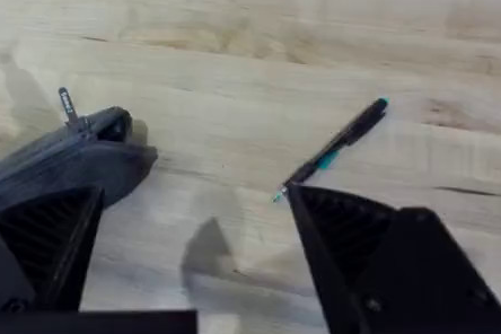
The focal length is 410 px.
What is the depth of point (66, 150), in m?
0.35
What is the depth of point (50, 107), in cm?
45.8
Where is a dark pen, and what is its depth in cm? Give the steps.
Position in the image: (370, 116)
Edges: (273, 201), (387, 102)
Size in the image = √((387 − 273)² + (201 − 102)²) = 151 px
Physical size ≈ 14.4 cm
Distance = focal length × physical size ÷ size in the image = 410 × 14.4 ÷ 151 = 39.1 cm
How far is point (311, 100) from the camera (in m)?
0.41
